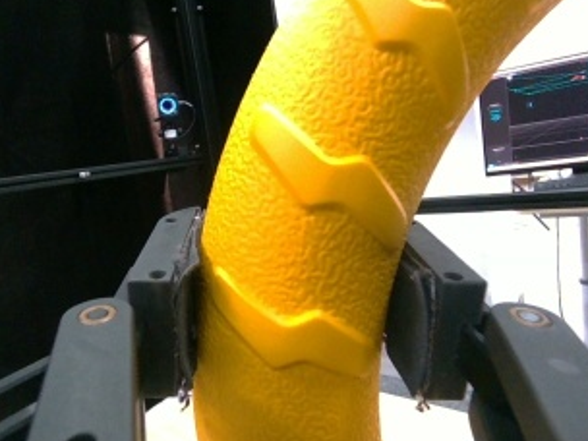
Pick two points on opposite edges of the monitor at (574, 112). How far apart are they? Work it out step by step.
Real size ≈ 35.5 cm
Edge pixels: (564, 58), (585, 168)
Size in the image = sqrt((585 - 564)^2 + (168 - 58)^2) = 112 px
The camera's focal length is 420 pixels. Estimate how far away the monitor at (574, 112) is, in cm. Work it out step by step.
Distance from the camera = focal length * real size / size in the image = 420 * 35.5 / 112 = 133.1 cm
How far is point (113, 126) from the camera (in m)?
1.393
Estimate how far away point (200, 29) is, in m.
1.525
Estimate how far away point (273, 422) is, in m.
0.078
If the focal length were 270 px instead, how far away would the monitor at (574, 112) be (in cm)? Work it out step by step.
Distance from the camera = focal length * real size / size in the image = 270 * 35.5 / 112 = 85.6 cm
